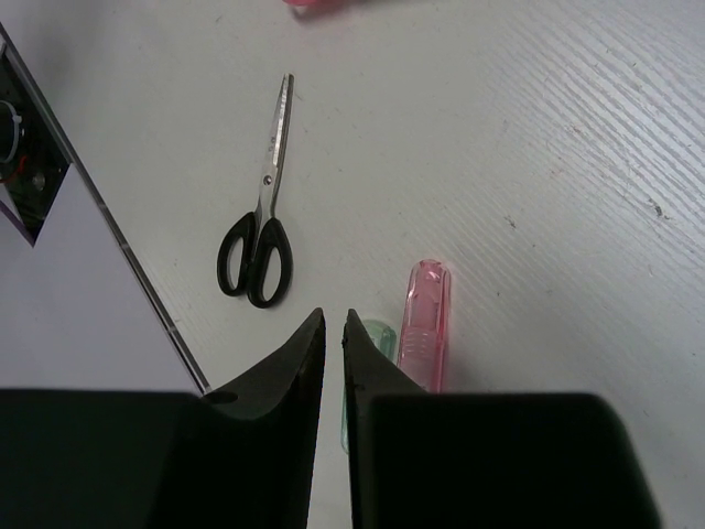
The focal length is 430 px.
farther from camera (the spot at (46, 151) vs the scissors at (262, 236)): the spot at (46, 151)
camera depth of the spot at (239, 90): 31 cm
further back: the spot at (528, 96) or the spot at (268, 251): the spot at (268, 251)
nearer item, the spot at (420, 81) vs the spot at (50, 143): the spot at (420, 81)
